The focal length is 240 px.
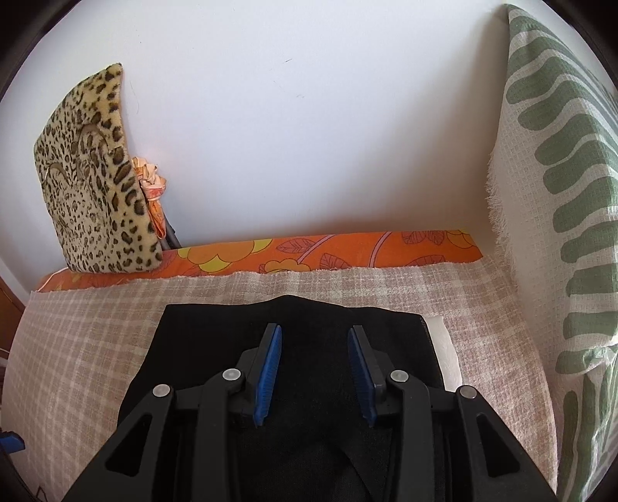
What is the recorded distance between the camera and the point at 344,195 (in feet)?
1.193

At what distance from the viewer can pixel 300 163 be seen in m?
0.327

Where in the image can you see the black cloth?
(216, 340)

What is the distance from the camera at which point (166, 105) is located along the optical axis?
0.241 meters

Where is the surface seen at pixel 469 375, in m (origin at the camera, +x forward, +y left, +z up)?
(0.176, -0.152, -0.103)

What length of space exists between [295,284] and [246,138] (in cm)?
22.0

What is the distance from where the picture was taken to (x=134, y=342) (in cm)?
22.8

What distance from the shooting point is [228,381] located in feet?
0.243

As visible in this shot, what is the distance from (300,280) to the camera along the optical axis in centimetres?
27.2

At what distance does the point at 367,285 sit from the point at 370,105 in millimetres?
240

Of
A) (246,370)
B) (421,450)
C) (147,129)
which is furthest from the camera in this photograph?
(147,129)

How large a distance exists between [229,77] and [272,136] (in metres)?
0.111

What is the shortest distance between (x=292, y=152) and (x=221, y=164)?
112 mm

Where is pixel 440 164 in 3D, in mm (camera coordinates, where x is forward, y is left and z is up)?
(310, -203, 164)

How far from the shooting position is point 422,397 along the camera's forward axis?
0.203ft

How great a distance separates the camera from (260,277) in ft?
0.923

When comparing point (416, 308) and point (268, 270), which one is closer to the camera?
point (416, 308)

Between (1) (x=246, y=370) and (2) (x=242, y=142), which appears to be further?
(2) (x=242, y=142)
